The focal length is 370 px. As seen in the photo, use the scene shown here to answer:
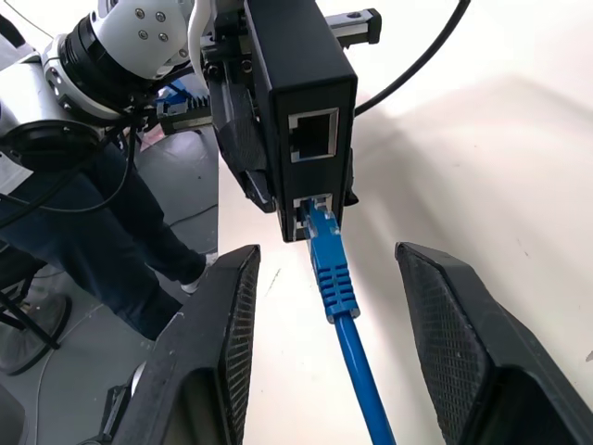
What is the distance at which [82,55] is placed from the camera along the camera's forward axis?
0.225m

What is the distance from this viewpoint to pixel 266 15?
0.337ft

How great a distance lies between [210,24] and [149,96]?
138 millimetres

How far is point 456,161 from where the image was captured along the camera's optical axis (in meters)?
0.212

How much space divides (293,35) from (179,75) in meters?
0.185

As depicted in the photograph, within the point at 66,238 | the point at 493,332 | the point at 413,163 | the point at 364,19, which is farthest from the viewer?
the point at 66,238

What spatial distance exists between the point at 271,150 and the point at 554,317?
126 millimetres

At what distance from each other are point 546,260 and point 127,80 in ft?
0.843

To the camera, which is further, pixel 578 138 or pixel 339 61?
pixel 578 138

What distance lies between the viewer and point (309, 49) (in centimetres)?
9.2

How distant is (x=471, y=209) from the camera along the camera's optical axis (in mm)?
188

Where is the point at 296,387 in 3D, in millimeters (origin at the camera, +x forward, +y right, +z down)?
(176, 2, 80)

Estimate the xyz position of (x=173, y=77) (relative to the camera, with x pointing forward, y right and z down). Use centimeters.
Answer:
(25.3, -8.2, -10.1)

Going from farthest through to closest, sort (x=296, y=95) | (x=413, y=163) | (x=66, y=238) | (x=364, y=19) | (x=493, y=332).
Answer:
(x=66, y=238), (x=413, y=163), (x=364, y=19), (x=296, y=95), (x=493, y=332)

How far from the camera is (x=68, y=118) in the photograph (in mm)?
252

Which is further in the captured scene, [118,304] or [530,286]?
[118,304]

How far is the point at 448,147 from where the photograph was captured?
0.220 m

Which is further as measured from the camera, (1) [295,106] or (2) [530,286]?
(2) [530,286]

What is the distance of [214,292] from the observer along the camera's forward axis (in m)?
0.071

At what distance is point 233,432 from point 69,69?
252mm

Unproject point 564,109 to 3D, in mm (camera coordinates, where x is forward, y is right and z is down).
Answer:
(196, 149, -61)

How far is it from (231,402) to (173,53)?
0.217 meters

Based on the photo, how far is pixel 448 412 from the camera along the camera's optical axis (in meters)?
0.070
